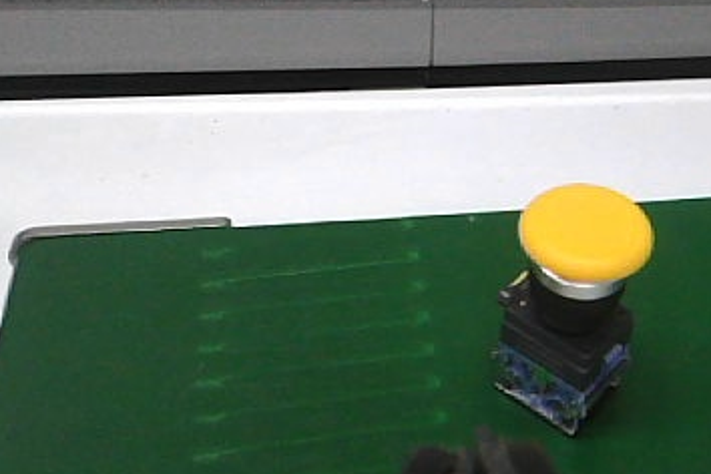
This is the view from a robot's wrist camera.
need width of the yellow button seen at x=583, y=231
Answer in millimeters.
39 millimetres
